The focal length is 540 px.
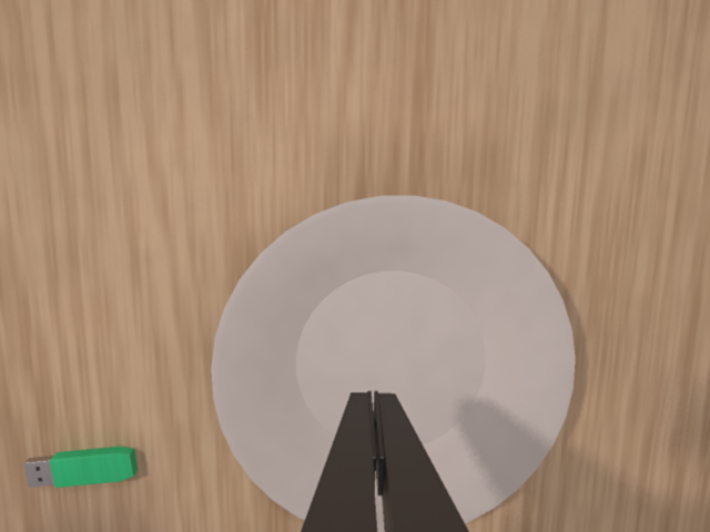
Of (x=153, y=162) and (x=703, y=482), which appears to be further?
(x=703, y=482)

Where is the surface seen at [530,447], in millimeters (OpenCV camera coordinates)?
(75, 78, 231)

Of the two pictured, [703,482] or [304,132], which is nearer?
[304,132]

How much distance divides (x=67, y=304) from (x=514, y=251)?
187 mm

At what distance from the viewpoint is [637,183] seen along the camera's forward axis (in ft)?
0.755

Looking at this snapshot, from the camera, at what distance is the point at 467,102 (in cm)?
22.1

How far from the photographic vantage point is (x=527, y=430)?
0.232 m

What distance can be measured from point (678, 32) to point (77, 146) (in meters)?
0.247

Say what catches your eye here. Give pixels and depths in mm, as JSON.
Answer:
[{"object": "plug", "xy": [82, 467], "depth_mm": 235}, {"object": "plate", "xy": [403, 333], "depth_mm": 234}]

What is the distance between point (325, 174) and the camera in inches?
8.81

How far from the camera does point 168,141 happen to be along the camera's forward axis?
218 millimetres

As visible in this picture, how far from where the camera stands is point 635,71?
22.1 cm

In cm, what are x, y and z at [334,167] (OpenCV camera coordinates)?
(-0.8, -4.1, 22.3)

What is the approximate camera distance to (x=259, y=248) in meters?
0.228

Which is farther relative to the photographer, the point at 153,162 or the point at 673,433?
the point at 673,433

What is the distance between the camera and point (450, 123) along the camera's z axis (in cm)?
22.2

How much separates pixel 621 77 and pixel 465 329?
0.123 meters

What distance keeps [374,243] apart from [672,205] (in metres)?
0.131
